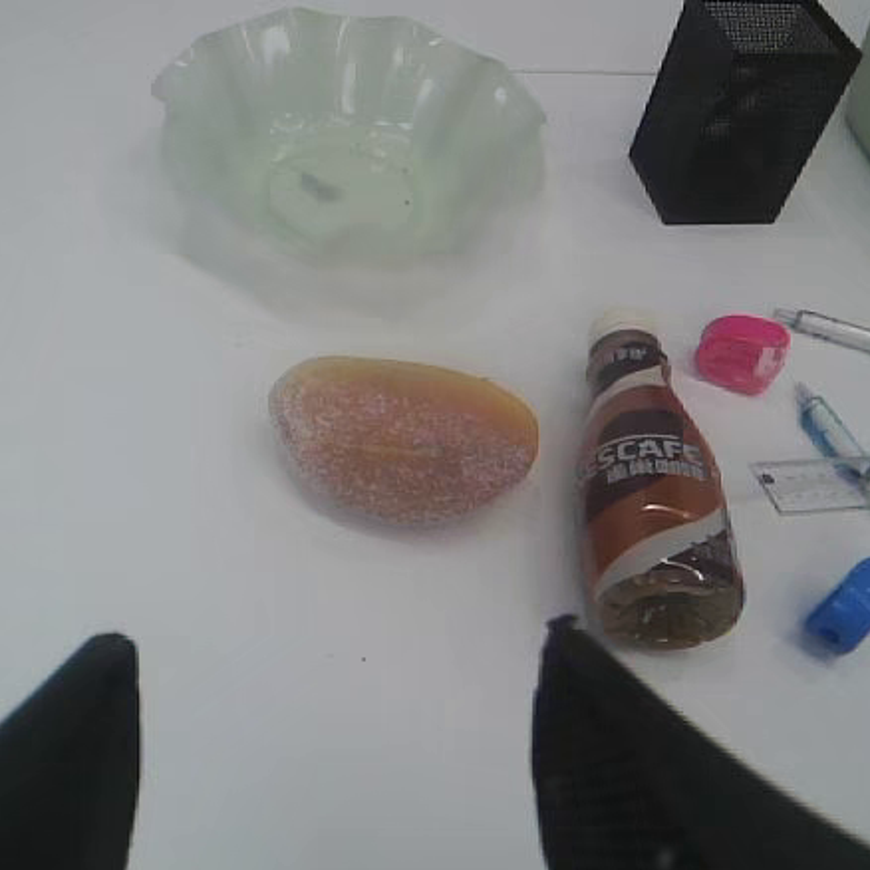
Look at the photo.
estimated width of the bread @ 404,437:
7 centimeters.
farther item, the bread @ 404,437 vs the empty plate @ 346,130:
The empty plate.
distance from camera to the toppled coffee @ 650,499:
38 centimeters.
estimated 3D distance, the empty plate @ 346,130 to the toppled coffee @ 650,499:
33 centimeters.
